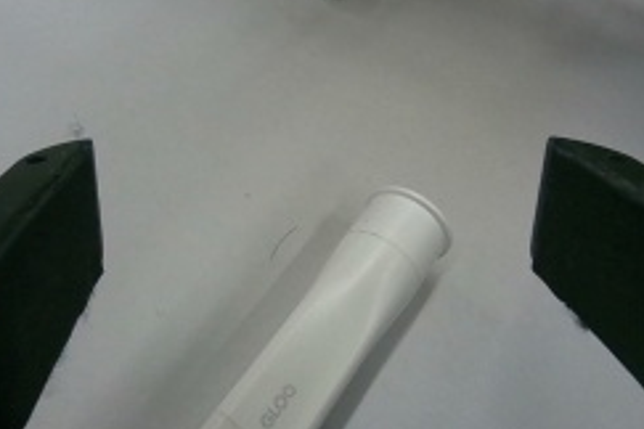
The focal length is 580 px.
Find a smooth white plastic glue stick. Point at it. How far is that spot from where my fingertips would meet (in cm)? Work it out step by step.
Where the fingertips would meet: at (322, 168), depth ~ 11.4 cm
Smooth white plastic glue stick: at (271, 414), depth ~ 12.1 cm
Forward = object depth - fingertip depth = 12.1 - 11.4 = 0.7 cm
Right of the fingertips ~ -1.0 cm
Down from the fingertips ~ 5.2 cm
Distance = sqrt(forward**2 + right**2 + down**2) = sqrt(0.7**2 + (-1.0)**2 + 5.2**2) = 5.3 cm
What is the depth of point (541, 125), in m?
0.23
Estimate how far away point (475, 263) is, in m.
0.18
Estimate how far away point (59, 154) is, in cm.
8.7
